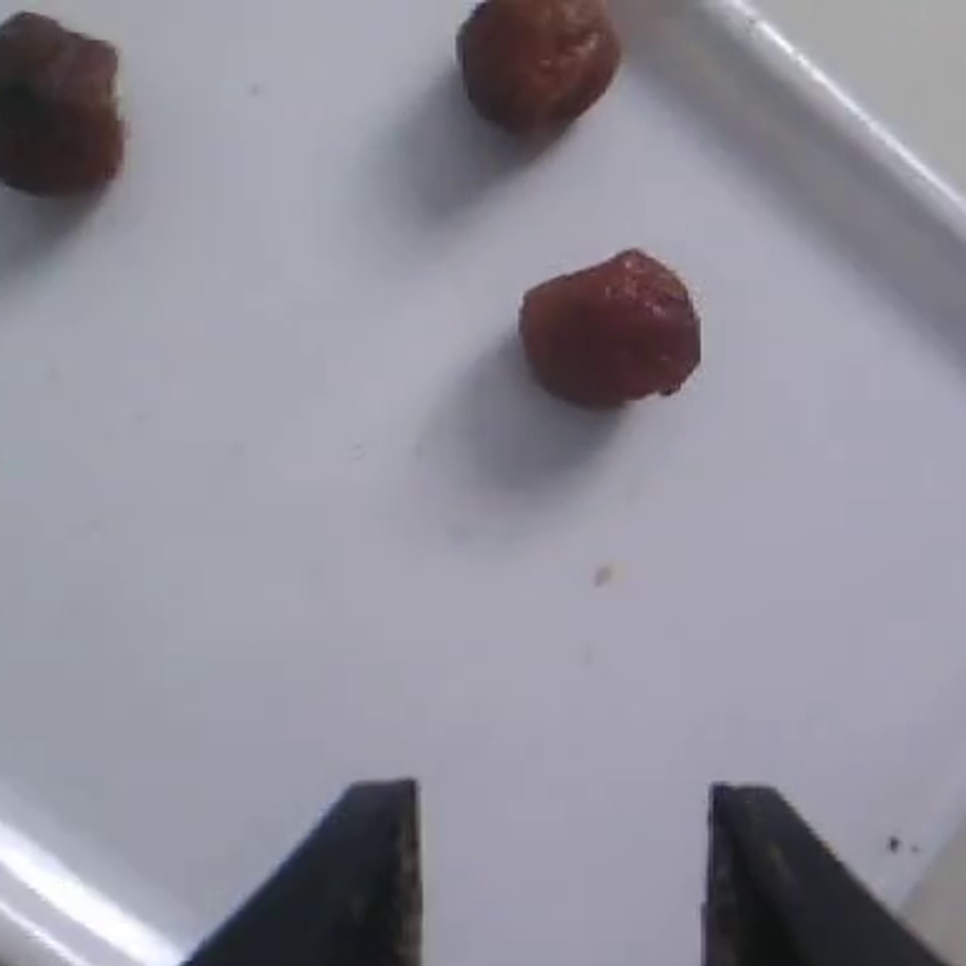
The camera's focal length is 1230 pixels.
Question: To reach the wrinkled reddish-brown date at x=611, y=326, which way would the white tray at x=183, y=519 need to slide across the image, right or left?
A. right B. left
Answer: A

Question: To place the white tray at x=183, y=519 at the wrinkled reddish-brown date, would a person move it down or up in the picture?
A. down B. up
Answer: B

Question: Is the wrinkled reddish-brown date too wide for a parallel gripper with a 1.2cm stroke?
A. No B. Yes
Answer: B

